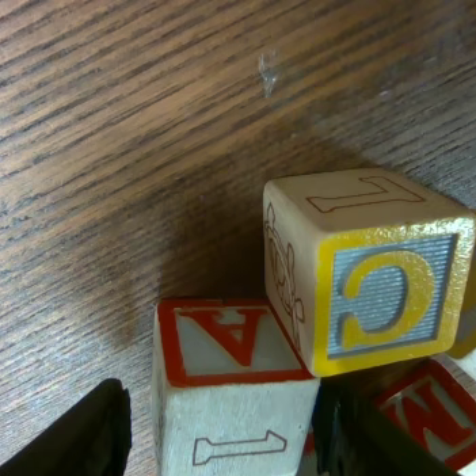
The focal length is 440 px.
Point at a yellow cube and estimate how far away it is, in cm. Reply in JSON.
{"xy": [370, 238], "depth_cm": 6.9}
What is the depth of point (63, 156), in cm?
8.4
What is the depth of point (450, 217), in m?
0.071
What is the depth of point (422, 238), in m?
0.072
